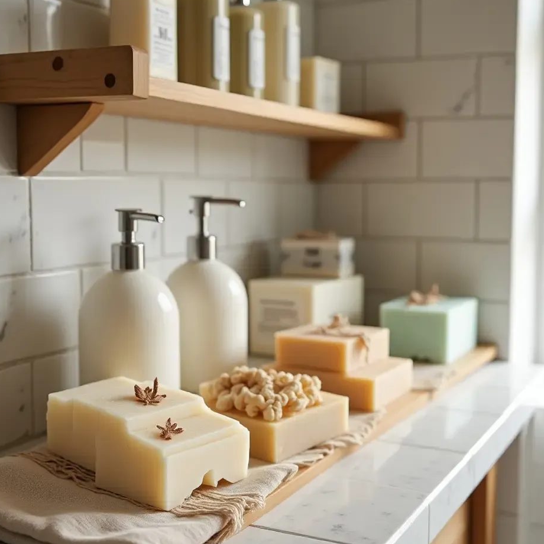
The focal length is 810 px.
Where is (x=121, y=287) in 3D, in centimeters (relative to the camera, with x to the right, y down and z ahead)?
(-19, 2, 100)

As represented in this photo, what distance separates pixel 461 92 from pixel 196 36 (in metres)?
0.70

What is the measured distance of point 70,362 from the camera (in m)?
1.10

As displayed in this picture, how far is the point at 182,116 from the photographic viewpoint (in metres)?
1.19

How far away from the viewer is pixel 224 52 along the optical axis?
3.65ft

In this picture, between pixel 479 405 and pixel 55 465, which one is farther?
pixel 479 405

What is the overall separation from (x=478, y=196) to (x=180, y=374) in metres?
0.76

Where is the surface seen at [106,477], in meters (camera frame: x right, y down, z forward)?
(-0.17, 0.20, 0.81)

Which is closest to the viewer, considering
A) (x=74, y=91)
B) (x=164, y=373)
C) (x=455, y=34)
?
(x=74, y=91)

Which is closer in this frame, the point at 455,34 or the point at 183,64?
the point at 183,64

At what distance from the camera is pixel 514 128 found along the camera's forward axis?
1562mm

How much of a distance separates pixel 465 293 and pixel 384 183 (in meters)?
0.28

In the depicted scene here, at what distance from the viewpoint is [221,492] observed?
811mm

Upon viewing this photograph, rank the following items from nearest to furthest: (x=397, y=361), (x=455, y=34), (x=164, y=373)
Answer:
1. (x=164, y=373)
2. (x=397, y=361)
3. (x=455, y=34)

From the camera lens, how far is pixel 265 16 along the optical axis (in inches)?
52.1

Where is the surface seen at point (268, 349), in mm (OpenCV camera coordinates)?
(-6, 142, 1481)

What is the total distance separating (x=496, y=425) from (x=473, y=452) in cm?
14

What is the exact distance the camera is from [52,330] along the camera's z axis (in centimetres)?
107

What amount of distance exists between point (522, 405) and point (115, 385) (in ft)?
2.39

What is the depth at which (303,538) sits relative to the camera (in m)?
0.77

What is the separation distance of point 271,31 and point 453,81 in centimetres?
47

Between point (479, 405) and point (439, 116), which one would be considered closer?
point (479, 405)

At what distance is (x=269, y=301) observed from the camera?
1.48 metres
